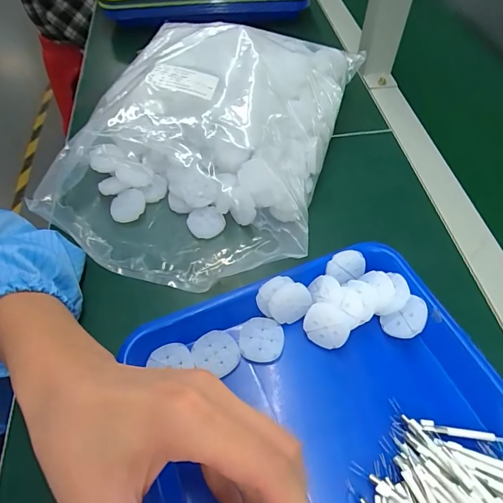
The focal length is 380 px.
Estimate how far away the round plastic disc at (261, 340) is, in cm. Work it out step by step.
Opposite edges: (238, 340), (284, 340)
Actual span ≈ 3.7 cm
Span in pixels = 284 - 238 = 46 px
Depth = focal length · actual span / span in pixels = 380 · 3.7 / 46 = 30.6 cm
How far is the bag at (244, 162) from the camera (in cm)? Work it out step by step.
Opposite edges: (230, 23), (153, 283)
Actual span ≈ 29.0 cm
Span in pixels = √((230 - 153)² + (283 - 23)²) = 271 px
Depth = focal length · actual span / span in pixels = 380 · 29.0 / 271 = 40.7 cm
